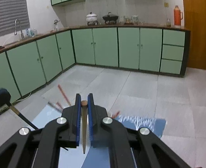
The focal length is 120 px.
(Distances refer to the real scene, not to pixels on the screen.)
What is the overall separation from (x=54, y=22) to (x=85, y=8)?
29.75 inches

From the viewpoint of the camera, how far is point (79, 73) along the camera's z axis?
83.35 inches

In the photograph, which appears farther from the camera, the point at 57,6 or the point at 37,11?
the point at 57,6

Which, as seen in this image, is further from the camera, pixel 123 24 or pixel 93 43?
pixel 93 43

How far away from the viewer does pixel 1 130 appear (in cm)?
94.0

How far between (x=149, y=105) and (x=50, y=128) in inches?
54.48

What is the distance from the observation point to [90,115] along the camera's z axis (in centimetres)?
9.7

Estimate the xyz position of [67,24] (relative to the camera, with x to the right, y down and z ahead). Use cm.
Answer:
(-85.5, -148.4, 263.4)

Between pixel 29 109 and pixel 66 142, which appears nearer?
pixel 66 142

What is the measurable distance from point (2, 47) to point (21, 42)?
0.291 m

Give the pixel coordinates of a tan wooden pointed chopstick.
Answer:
(84, 128)

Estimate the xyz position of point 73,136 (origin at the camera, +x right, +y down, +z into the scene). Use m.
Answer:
(-0.017, 0.034, 0.069)

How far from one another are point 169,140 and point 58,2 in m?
2.881

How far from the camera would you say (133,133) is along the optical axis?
0.275ft

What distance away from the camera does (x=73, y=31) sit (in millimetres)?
2102

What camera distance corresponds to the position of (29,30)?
1755 millimetres

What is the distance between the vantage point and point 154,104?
1317 mm

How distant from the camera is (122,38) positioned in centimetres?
181.9
